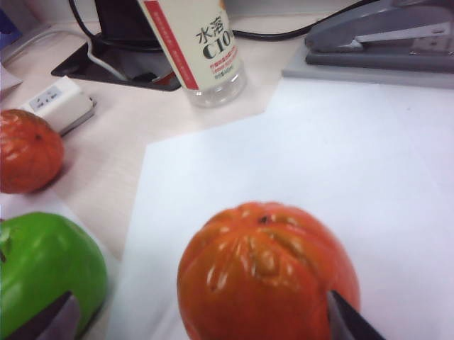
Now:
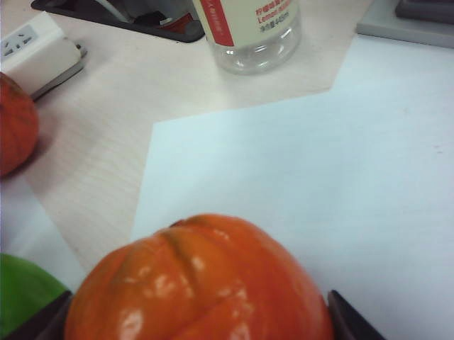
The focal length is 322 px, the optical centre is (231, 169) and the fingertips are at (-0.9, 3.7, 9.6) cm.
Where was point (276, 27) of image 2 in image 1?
[225, 76]
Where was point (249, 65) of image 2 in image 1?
[213, 101]
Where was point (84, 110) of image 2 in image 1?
[95, 142]
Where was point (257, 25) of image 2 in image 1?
[212, 74]
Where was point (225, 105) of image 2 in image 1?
[197, 128]
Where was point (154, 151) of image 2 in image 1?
[147, 162]
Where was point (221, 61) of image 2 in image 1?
[194, 100]
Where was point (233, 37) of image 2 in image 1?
[198, 83]
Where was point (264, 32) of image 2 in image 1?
[217, 79]
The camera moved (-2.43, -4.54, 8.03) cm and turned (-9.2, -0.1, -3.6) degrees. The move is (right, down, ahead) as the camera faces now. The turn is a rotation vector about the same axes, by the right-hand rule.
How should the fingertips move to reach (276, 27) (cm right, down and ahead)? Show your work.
Same point in image 1: (225, 76)
Lens distortion: small
With the camera's turn undone = (225, 76) rotated by (9.2, 0.1, 3.6) degrees = (233, 17)
Parallax in x = 233 − 276 = -43 px
Pixels from centre = 233 − 231 = 2 px
Depth = (focal length × move right − pixels from centre × move ahead) / parallax = (322 × (-2.43) − 2 × 8.03) / (-43) = (-782.46 − 16.06) / (-43) = -798.52 / (-43) = 18.6 cm
Right of the camera = (x − centre x) × depth / focal length = (276 − 231) × 18.6 / 322 = 2.6 cm
Down from the camera = (y − centre y) × depth / focal length = (27 − 169) × 18.6 / 322 = -8.2 cm
Offset = (right, down, depth) − fingertips = (2.6, -8.2, 18.6) − (-0.9, 3.7, 9.6) = (3.5, -11.9, 9.0) cm
Between the fingers? no
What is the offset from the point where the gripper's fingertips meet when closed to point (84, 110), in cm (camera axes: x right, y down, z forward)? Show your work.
Same point in image 1: (95, 142)
Lens distortion: small
With the camera's turn undone = (95, 142) rotated by (9.2, 0.1, 3.6) degrees = (95, 80)
Parallax in y = 80 − 110 = -30 px
Pixels from centre = 80 − 169 = -89 px
Depth = (focal length × move down − pixels from centre × move ahead) / parallax = (322 × (-4.54) − (-89) × 8.03) / (-30) = (-1461.88 − (-714.67)) / (-30) = -747.21 / (-30) = 24.9 cm
Right of the camera = (x − centre x) × depth / focal length = (84 − 231) × 24.9 / 322 = -11.4 cm
Down from the camera = (y − centre y) × depth / focal length = (110 − 169) × 24.9 / 322 = -4.6 cm
Offset = (right, down, depth) − fingertips = (-11.4, -4.6, 24.9) − (-0.9, 3.7, 9.6) = (-10.5, -8.3, 15.3) cm
Between the fingers? no
